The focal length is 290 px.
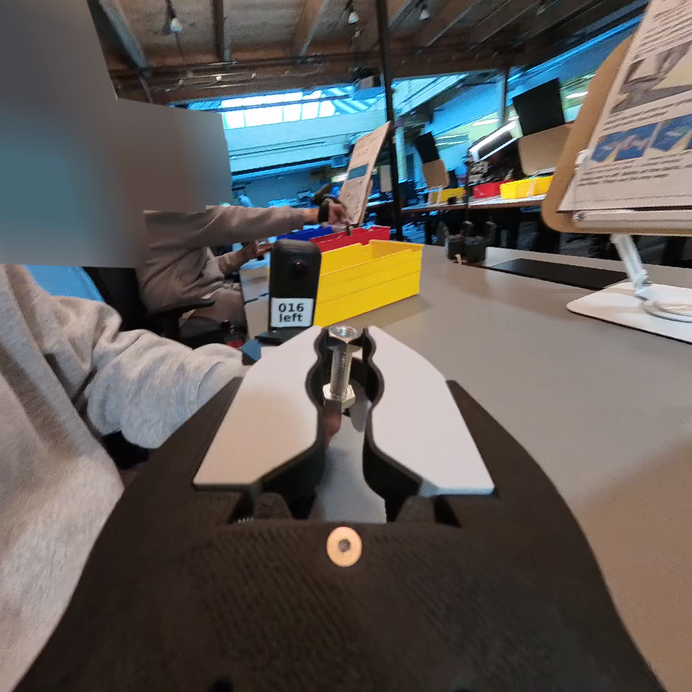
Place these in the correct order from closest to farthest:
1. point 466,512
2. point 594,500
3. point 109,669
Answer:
point 109,669 < point 466,512 < point 594,500

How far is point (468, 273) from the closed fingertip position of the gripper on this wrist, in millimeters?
665

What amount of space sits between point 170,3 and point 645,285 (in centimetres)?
575.8

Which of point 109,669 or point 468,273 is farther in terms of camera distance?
point 468,273

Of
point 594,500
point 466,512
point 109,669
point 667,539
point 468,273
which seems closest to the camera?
point 109,669

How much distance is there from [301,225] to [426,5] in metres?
6.235

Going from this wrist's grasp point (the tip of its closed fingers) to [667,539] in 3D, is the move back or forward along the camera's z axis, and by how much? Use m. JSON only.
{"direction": "forward", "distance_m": 0.032}

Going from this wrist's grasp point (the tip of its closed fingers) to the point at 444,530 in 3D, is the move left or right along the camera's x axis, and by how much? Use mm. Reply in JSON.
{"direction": "right", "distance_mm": 18}

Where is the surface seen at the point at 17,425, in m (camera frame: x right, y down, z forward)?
(-0.233, 0.056, 0.205)

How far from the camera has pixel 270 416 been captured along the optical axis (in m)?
0.081

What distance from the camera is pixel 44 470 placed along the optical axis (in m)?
0.223

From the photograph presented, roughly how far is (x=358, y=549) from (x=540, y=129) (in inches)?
94.21

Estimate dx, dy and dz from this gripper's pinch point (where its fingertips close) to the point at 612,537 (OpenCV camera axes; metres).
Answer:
(0.170, 0.128, 0.039)

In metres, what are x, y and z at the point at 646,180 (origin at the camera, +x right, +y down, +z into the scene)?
(0.342, -0.189, 0.331)

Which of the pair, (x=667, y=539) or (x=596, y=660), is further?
(x=667, y=539)

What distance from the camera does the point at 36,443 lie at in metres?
0.219

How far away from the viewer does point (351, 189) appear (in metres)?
1.421

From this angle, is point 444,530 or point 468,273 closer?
point 444,530

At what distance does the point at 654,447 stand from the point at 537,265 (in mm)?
555

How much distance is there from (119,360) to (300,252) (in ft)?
0.789

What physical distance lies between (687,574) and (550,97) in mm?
2188

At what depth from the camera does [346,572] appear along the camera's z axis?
47 millimetres

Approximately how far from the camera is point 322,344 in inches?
4.77

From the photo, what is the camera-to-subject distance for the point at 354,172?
1.418m

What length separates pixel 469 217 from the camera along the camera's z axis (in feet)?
7.863

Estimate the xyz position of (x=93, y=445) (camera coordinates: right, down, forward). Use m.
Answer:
(-0.250, 0.098, 0.288)

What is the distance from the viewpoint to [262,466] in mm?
68
